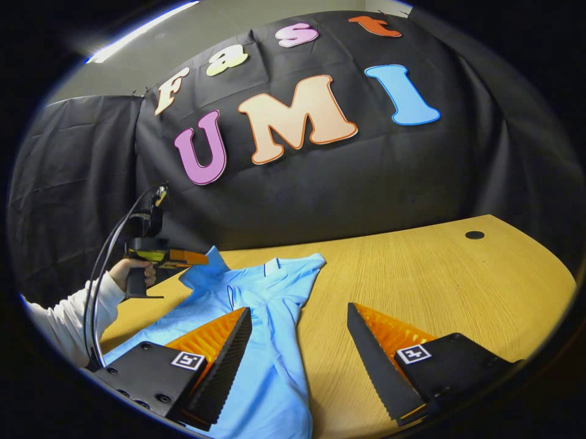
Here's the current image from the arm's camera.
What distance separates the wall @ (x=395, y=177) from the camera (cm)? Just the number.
51.4
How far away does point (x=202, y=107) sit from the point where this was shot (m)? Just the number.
0.641
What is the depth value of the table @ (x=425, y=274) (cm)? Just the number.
28.9
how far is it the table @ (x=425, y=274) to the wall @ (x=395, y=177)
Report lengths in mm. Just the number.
351
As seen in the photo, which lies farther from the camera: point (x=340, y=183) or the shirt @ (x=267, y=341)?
point (x=340, y=183)
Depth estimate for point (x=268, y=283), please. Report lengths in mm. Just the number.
433
